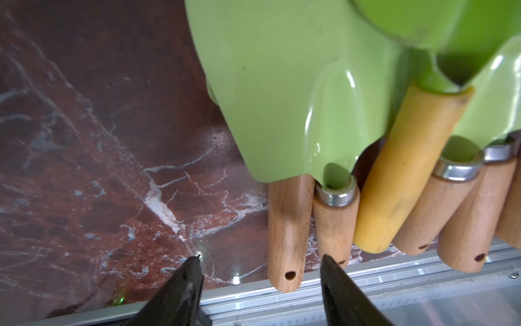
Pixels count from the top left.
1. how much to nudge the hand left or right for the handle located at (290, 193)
Right 1.3 cm.
